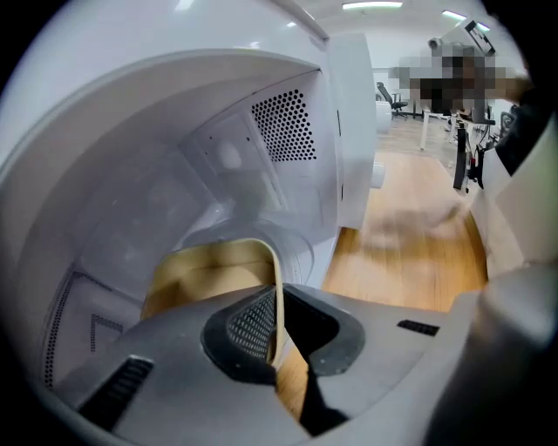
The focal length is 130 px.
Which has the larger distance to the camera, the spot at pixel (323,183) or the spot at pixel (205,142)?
The spot at pixel (205,142).
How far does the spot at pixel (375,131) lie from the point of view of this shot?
9.8 centimeters.
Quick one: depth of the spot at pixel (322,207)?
15.0 centimeters.
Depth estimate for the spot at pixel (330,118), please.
8.0 centimeters.
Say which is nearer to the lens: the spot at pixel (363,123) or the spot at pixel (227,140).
The spot at pixel (363,123).
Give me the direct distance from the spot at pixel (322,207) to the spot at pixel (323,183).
3.4 centimeters.
